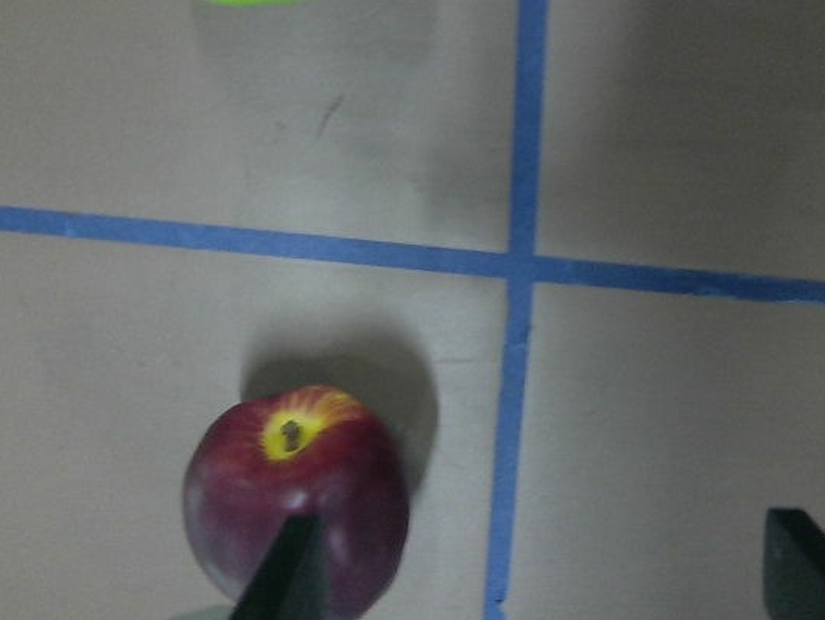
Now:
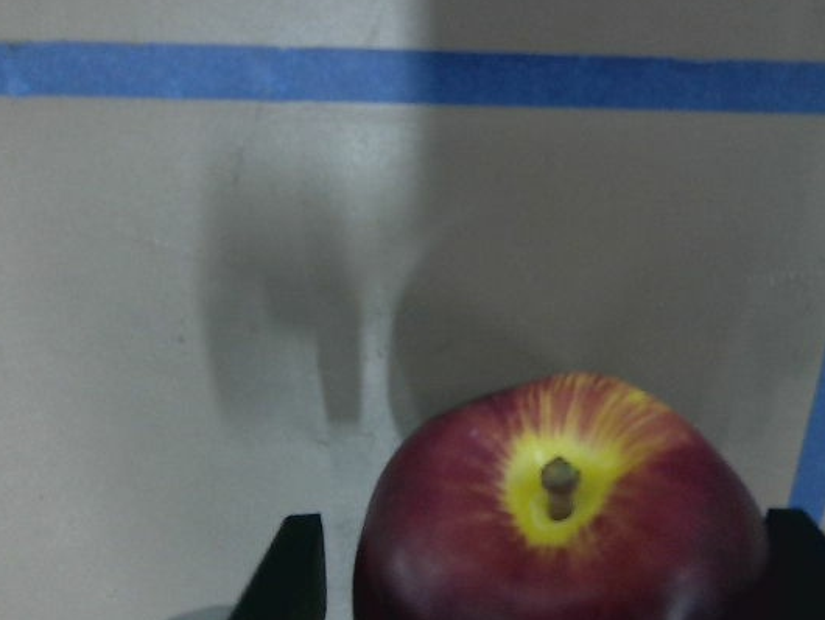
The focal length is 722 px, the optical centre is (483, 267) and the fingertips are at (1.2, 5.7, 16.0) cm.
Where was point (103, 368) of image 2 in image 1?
[100, 376]
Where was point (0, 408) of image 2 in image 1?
[45, 393]
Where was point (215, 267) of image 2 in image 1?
[159, 327]
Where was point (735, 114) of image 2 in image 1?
[428, 272]
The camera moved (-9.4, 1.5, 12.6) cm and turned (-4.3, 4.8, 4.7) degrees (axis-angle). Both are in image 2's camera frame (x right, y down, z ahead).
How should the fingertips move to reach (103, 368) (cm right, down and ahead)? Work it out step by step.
In image 1: (100, 376)
Lens distortion: small
Without the rotation = (100, 376) rotated by (4.3, -4.8, -4.7) degrees = (32, 360)
Parallax in x = 32 - 103 = -71 px
Pixels from centre = 32 - 483 = -451 px
Depth = (focal length * move right - pixels from centre * move ahead) / parallax = (722 * (-9.4) - (-451) * 12.6) / (-71) = (-6786.8 - (-5682.6)) / (-71) = -1104.2 / (-71) = 15.6 cm
Right of the camera = (x - centre x) * depth / focal length = (103 - 483) * 15.6 / 722 = -8.2 cm
Down from the camera = (y - centre y) * depth / focal length = (368 - 267) * 15.6 / 722 = 2.2 cm
Offset = (right, down, depth) - fingertips = (-8.2, 2.2, 15.6) - (1.2, 5.7, 16.0) = (-9.4, -3.5, -0.4) cm
Between the fingers? no
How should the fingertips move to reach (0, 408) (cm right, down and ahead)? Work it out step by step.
In image 1: (45, 393)
Lens distortion: small, but the parallax is too slight for a reliable depth
Depth by eye ≈ 16.2 cm
Right of the camera = (x - centre x) * depth / focal length = (0 - 483) * 16.2 / 722 = -10.8 cm
Down from the camera = (y - centre y) * depth / focal length = (408 - 267) * 16.2 / 722 = 3.2 cm
Offset = (right, down, depth) - fingertips = (-10.8, 3.2, 16.2) - (1.2, 5.7, 16.0) = (-12.0, -2.5, 0.2) cm
Between the fingers? no
